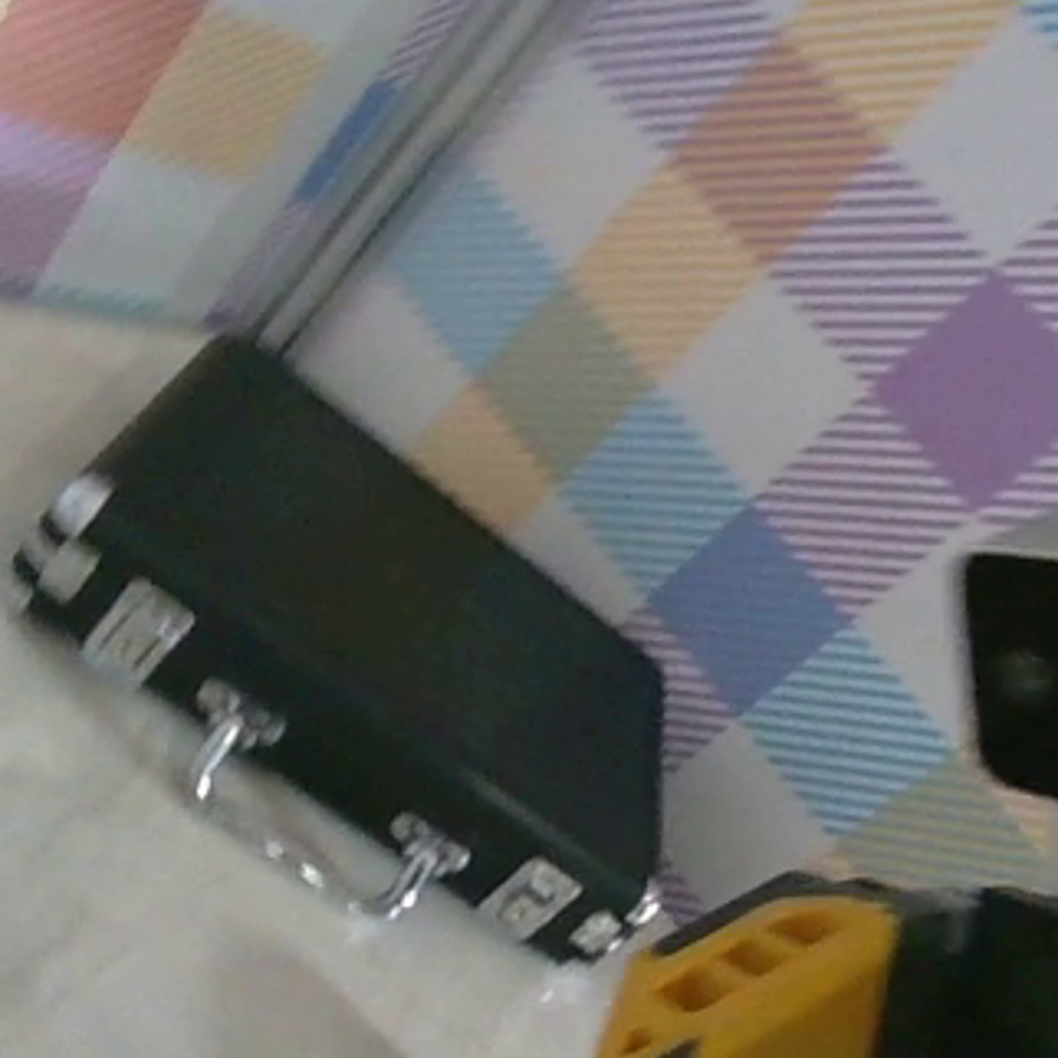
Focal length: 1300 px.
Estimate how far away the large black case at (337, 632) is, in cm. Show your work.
Real size ~ 28.5 cm
Edges: (107, 448), (648, 881)
Size in pixels = sqrt((648 - 107)**2 + (881 - 448)**2) = 693 px
Depth = focal length * real size / size in pixels = 1300 * 28.5 / 693 = 53.5 cm
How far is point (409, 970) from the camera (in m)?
0.53
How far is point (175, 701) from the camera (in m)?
0.51
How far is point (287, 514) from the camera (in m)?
0.55
